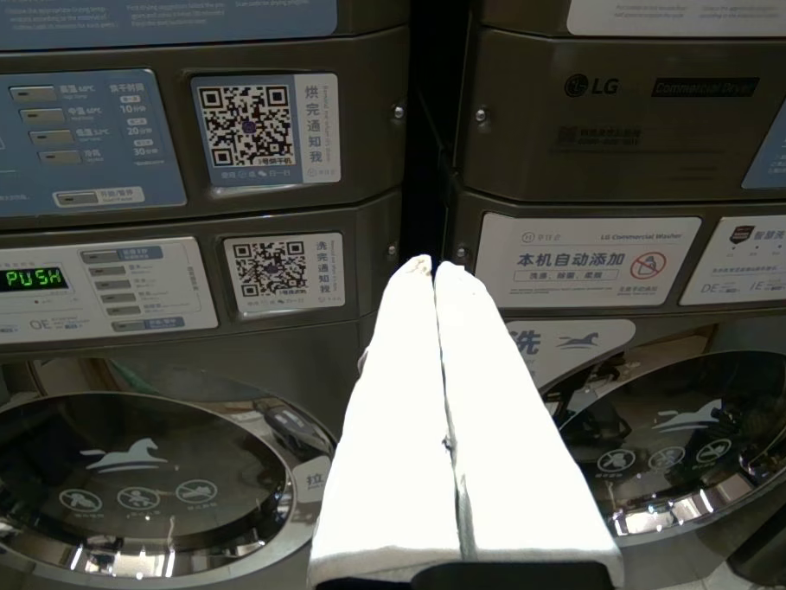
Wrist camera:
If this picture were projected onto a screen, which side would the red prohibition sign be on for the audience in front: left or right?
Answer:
right
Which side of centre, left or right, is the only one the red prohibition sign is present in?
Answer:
right
